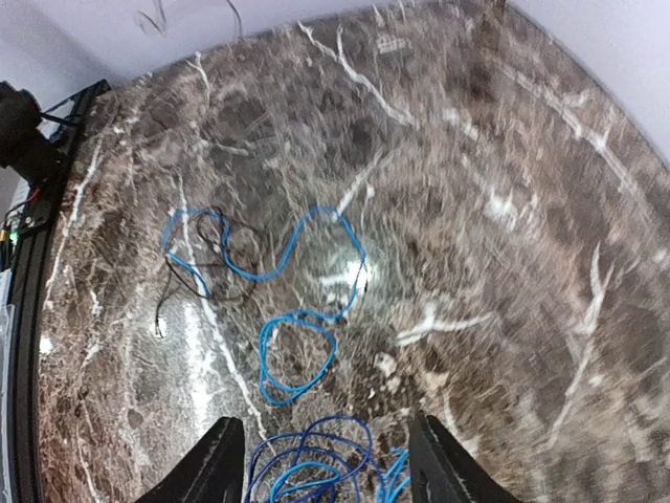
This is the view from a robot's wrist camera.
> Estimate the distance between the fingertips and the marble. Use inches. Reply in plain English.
About 10.2 inches from the marble.
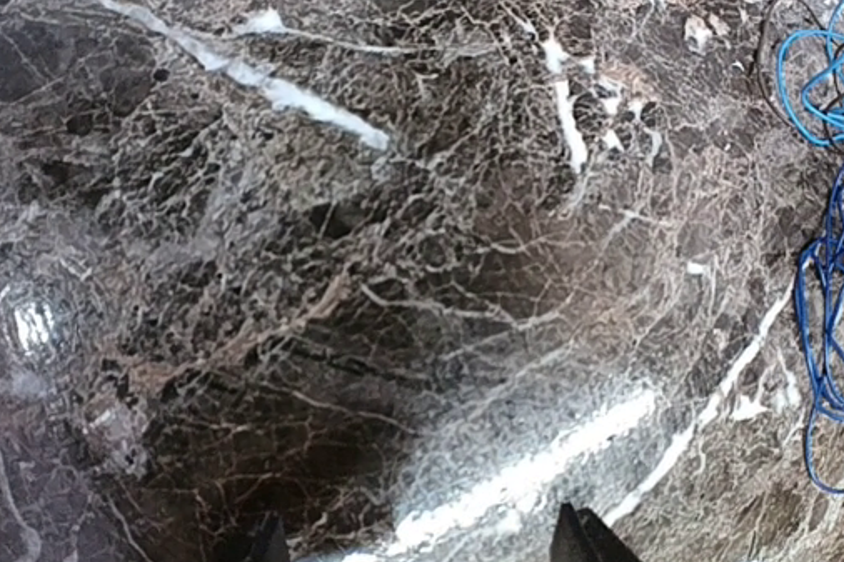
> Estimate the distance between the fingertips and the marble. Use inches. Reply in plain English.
About 3.0 inches from the marble.
